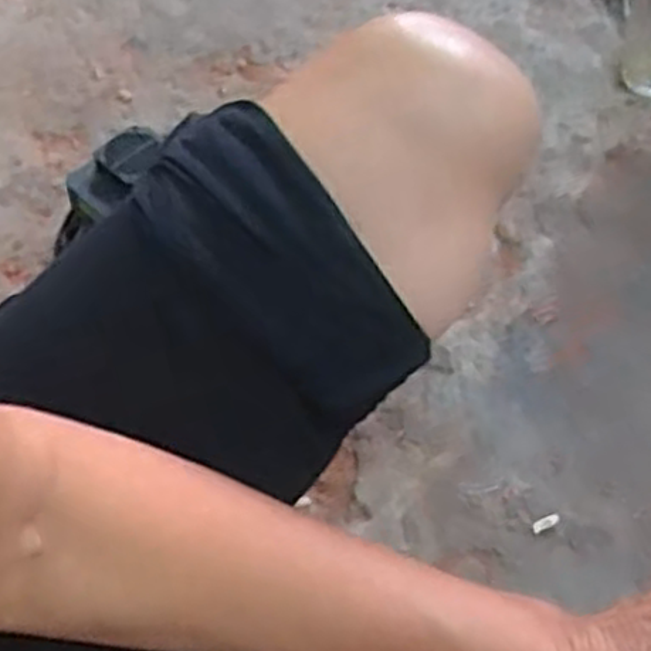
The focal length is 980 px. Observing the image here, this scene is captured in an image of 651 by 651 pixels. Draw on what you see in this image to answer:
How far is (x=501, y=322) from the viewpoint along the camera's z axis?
71.9cm

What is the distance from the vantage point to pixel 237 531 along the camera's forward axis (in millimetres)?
352

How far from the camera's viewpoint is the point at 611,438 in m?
0.675

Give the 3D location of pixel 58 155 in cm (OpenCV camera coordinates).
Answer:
(-21.8, -13.9, 80.3)

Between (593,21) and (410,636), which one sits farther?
(593,21)

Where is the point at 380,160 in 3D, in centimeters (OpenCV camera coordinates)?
(2.2, -6.4, 38.3)

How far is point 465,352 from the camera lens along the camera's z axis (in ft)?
2.317

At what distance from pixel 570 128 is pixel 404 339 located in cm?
47.8

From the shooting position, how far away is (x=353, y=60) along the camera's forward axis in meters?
0.393

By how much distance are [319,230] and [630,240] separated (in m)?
0.433

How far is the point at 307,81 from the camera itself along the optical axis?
402mm

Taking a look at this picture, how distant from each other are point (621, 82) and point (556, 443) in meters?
0.326

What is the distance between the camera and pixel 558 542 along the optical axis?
0.639 metres

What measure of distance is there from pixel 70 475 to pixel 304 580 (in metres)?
0.091

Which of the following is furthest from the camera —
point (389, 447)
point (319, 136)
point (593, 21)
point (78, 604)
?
point (593, 21)

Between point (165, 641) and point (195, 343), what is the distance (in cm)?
11.5

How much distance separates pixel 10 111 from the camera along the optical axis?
2.673ft

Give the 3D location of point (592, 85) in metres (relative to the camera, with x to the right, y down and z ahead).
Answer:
(0.222, -0.199, 0.820)

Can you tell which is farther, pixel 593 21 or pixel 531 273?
pixel 593 21

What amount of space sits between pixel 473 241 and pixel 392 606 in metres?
0.145

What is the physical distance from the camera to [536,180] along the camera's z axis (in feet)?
2.566

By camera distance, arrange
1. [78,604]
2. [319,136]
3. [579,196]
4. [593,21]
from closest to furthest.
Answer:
1. [78,604]
2. [319,136]
3. [579,196]
4. [593,21]
